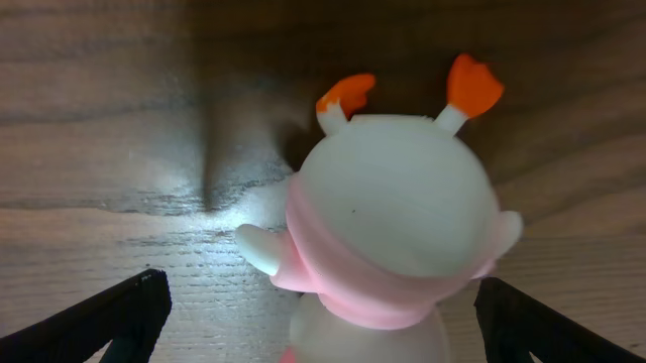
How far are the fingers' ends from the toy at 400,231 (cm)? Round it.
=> ~3 centimeters.
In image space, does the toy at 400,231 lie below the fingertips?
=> No.
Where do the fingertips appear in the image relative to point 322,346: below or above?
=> Above.
